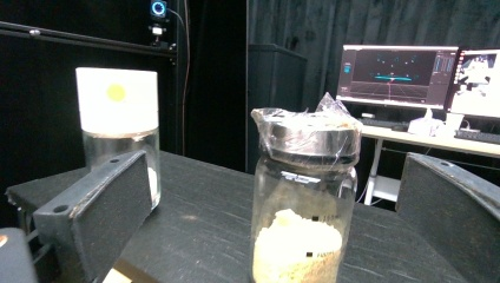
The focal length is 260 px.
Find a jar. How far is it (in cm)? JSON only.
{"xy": [306, 179], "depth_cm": 12.8}
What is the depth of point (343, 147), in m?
0.12
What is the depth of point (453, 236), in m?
0.07
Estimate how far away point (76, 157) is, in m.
1.09
